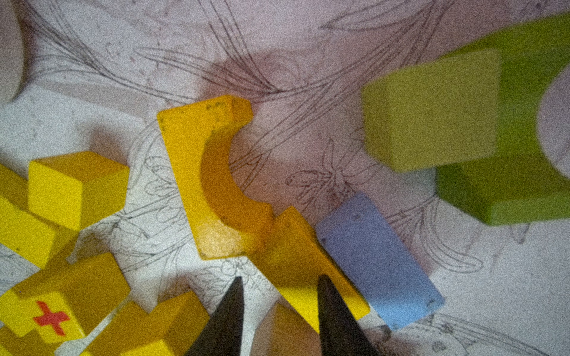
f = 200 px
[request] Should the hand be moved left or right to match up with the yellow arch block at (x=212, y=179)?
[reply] left
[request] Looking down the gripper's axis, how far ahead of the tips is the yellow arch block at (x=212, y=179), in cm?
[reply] 1.2 cm
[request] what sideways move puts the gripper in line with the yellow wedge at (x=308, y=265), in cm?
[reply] 1.3 cm right
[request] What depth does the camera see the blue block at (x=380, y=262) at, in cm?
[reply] 9.1 cm
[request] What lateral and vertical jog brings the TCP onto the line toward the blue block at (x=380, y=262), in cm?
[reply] 4.5 cm right / 1.4 cm up
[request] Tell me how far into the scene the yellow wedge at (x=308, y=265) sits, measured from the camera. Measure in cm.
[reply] 9.5 cm
